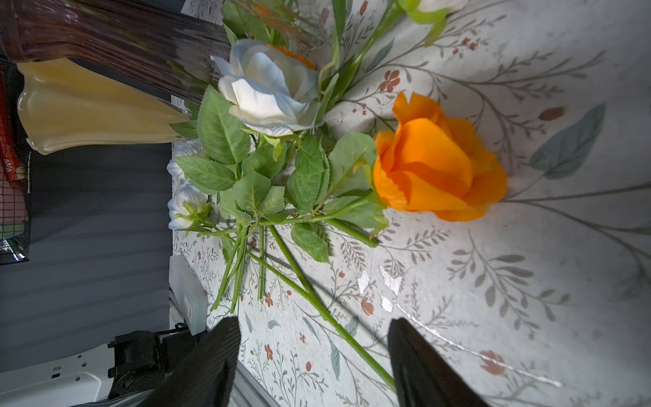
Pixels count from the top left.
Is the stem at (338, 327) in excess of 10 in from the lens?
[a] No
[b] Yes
a
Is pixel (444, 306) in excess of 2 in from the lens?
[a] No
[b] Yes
b
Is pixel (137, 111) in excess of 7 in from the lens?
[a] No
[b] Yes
b
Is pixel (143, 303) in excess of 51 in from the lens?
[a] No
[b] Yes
a
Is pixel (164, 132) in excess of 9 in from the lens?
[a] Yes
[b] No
a
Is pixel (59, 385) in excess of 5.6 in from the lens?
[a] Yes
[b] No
a
